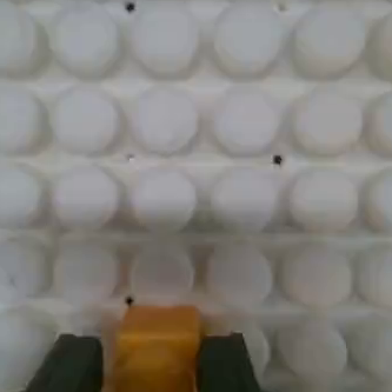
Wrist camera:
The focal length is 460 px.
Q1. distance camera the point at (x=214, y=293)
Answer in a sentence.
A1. The estimated depth of the point at (x=214, y=293) from the camera is 18.5 centimeters.

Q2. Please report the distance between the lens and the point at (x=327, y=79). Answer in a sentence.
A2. From where the picture was taken, the point at (x=327, y=79) is about 18.2 centimeters away.

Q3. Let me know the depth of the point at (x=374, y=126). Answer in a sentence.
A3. The estimated depth of the point at (x=374, y=126) from the camera is 18.1 centimeters.

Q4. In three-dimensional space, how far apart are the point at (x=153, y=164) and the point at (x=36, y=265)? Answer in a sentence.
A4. The distance from the point at (x=153, y=164) to the point at (x=36, y=265) is 6.4 centimeters.

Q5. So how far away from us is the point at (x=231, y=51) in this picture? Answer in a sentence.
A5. Measured from the camera, the point at (x=231, y=51) is 17.8 centimeters away.

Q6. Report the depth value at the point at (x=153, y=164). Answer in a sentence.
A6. Relative to the camera, the point at (x=153, y=164) sits at a depth of 18.5 centimeters.

